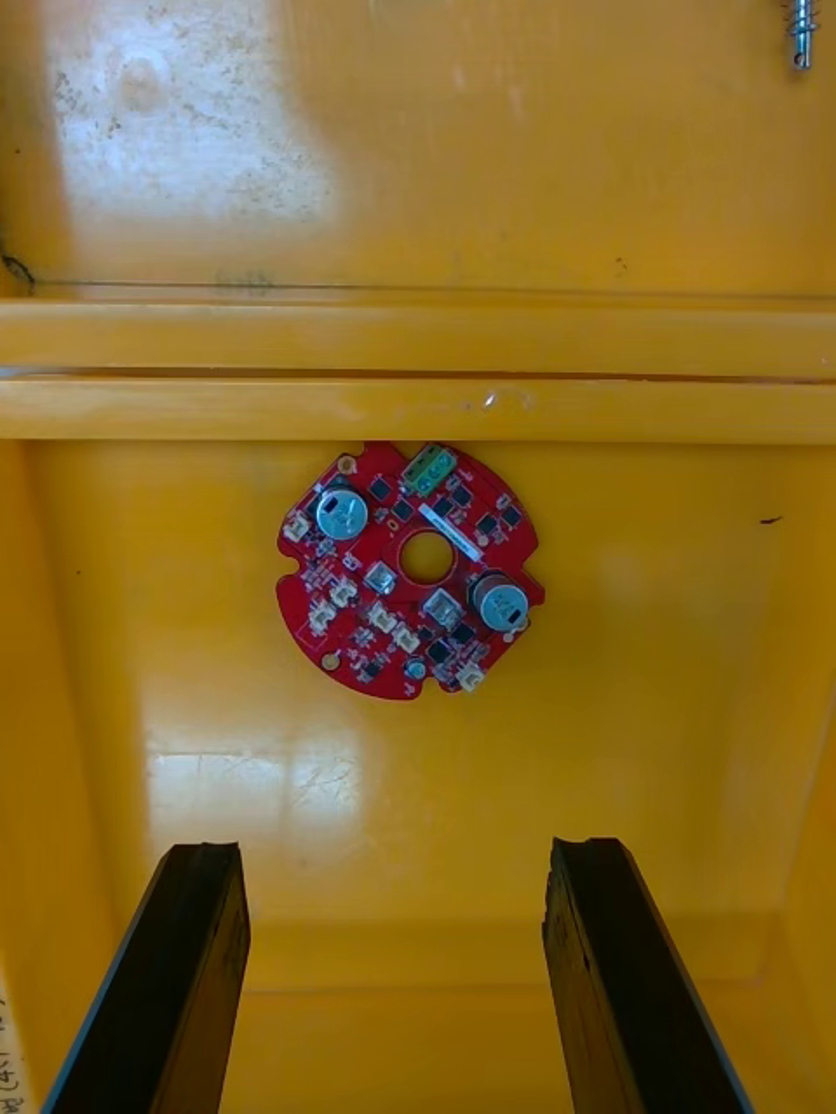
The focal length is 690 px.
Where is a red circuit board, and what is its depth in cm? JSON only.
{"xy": [331, 610], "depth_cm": 23.6}
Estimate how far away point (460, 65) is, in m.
0.196
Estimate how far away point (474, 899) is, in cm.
29.8
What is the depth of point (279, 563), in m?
0.245
